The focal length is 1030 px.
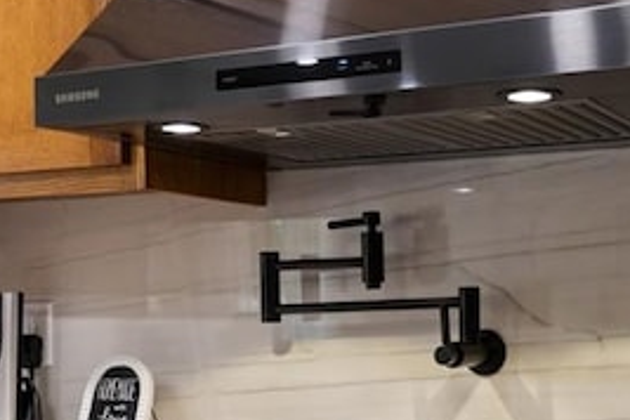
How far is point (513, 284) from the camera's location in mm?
1450

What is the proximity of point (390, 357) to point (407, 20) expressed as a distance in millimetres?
603

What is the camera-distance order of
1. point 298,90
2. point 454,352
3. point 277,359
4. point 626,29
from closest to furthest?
point 626,29
point 298,90
point 454,352
point 277,359

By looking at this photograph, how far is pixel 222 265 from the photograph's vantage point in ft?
5.64

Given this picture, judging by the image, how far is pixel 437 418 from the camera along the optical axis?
1492mm

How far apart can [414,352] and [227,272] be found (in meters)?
0.36

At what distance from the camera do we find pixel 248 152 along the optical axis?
1546 millimetres

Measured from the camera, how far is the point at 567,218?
1418 mm

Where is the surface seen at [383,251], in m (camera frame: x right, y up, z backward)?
(0.10, -0.06, -1.55)

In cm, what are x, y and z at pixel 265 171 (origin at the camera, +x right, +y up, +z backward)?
(-8, 6, -168)

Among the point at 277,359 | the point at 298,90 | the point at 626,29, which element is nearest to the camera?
the point at 626,29

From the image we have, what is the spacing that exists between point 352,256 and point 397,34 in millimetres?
569

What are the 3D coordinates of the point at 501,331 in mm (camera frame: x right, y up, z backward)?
(267, -174, -1452)

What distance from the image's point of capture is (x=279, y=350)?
1.65m

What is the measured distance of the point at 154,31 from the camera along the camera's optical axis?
1.30 metres

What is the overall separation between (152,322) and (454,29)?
3.01 ft

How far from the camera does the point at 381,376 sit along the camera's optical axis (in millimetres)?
1547

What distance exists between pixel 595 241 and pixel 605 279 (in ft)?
0.18

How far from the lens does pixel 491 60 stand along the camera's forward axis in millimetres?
1022

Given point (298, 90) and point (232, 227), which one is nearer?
point (298, 90)

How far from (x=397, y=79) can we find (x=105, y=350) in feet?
3.14

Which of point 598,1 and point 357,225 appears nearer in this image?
point 598,1
